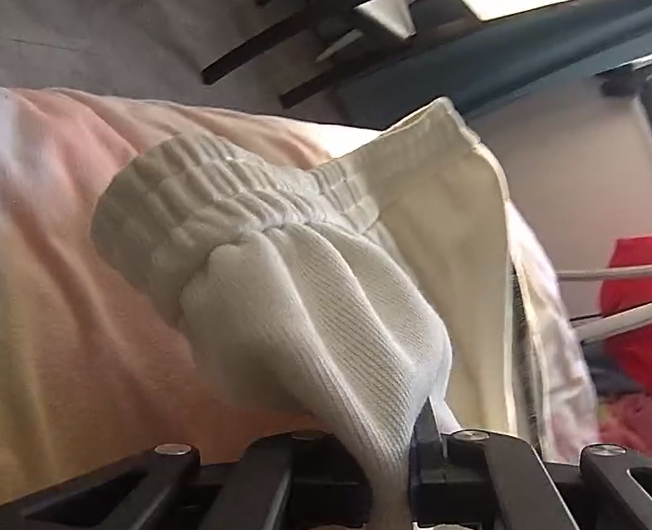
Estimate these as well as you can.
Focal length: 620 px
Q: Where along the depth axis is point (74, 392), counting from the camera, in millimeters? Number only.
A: 178
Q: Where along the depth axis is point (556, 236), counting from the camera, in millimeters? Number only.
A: 1723
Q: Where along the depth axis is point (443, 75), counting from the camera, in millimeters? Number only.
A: 1726
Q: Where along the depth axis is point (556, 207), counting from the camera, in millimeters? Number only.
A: 1719
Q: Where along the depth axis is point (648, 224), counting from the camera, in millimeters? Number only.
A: 1602
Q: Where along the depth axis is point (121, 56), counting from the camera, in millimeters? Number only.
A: 1166
